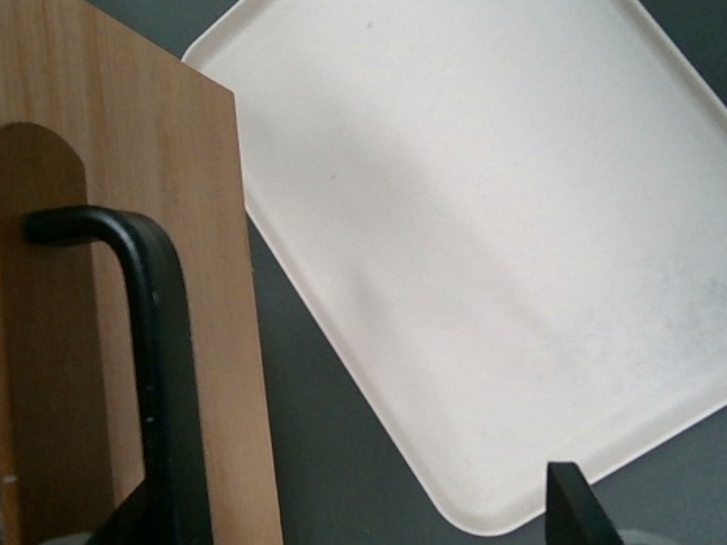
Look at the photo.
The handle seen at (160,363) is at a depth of 12.4 centimeters.
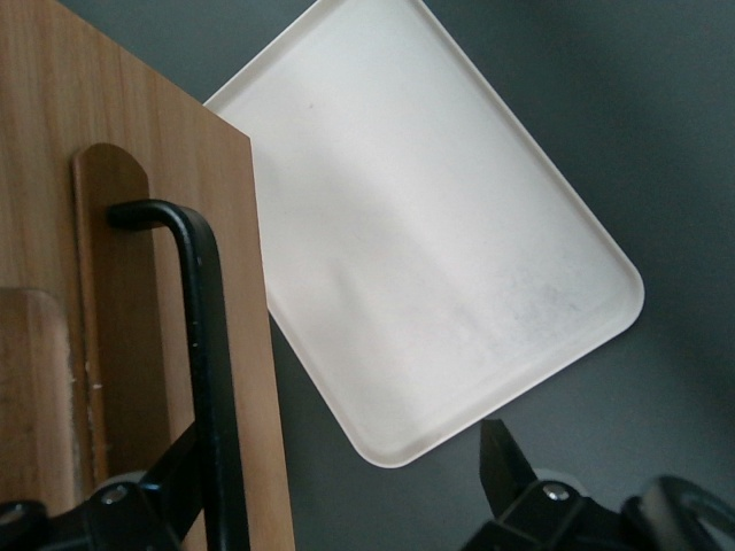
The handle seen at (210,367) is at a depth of 12.5 centimeters.
